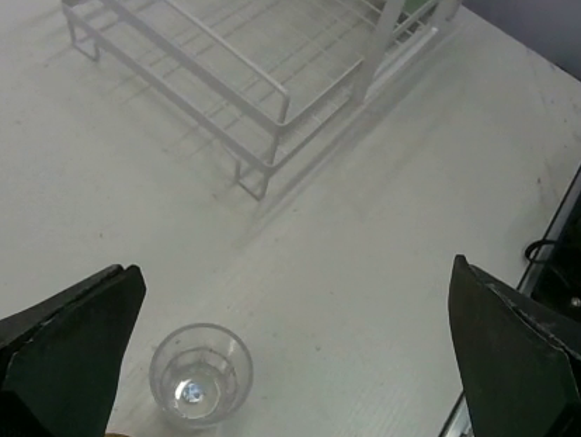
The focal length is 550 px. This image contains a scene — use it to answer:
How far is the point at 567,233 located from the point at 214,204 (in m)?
0.345

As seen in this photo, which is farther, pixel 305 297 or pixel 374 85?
pixel 374 85

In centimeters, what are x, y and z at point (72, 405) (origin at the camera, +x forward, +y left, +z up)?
(11.3, 4.4, -3.8)

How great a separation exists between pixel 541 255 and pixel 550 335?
0.480 meters

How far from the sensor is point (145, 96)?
53.4 centimetres

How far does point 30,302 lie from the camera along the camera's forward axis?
41.5 centimetres

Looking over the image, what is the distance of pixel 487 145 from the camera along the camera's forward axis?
59.2cm

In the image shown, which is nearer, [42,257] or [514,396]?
[514,396]

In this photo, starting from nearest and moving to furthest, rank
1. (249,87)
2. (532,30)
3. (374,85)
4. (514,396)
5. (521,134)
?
1. (514,396)
2. (374,85)
3. (249,87)
4. (521,134)
5. (532,30)

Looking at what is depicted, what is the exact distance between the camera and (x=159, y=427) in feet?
1.272

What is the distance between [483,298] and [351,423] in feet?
1.059

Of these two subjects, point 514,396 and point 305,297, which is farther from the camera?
point 305,297

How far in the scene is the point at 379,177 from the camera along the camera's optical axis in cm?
54.0

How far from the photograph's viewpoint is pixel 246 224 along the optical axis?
485 millimetres

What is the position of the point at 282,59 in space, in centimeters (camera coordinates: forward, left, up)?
(59.6, 0.8, 17.3)

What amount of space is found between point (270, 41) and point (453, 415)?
1.390ft

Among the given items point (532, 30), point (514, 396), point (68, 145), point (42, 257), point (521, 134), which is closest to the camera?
point (514, 396)

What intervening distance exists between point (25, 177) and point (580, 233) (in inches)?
19.66

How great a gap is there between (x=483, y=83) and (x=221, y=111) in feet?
1.061

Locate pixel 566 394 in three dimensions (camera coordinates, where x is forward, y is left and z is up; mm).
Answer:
(79, -41, -26)

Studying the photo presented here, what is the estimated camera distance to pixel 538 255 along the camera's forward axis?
0.523 meters

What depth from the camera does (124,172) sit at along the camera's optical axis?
1.597 ft

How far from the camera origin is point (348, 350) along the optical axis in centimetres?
44.2
